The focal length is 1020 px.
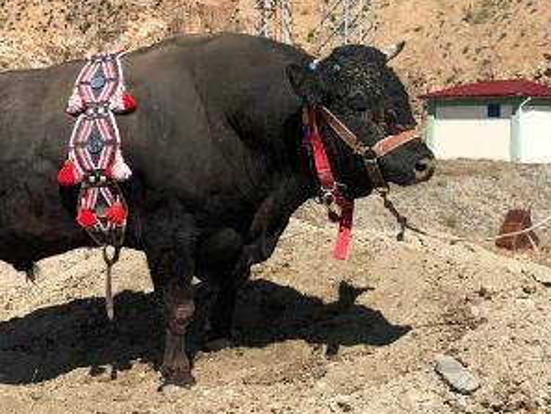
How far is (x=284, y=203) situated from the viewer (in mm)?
7109

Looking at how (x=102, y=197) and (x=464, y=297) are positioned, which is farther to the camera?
(x=464, y=297)

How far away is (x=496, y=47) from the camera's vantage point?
5434 centimetres

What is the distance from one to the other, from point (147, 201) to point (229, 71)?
1059 millimetres

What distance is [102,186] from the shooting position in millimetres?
6821

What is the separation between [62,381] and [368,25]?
54176 millimetres

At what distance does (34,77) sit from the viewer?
736 cm

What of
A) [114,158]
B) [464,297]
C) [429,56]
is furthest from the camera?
[429,56]

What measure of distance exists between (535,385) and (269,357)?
6.52 ft

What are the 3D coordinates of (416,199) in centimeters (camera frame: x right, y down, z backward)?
(393, -21, -2817)

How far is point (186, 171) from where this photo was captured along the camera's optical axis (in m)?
6.84

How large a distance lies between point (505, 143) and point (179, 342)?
36.5m

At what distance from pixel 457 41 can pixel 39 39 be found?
24.8 meters

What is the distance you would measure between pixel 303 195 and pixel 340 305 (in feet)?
5.17

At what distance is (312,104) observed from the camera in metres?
6.62

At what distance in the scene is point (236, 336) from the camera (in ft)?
26.5

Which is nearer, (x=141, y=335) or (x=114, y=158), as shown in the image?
(x=114, y=158)

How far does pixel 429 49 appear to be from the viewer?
188ft

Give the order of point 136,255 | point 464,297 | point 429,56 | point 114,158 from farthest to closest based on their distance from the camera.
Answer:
point 429,56 > point 136,255 > point 464,297 > point 114,158

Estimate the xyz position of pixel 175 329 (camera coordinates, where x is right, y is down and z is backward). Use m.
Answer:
(-0.69, 0.85, -7.09)

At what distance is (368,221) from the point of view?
2363 cm

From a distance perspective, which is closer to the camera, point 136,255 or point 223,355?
point 223,355

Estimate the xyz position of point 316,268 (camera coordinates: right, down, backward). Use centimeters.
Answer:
(37, 55, -921)
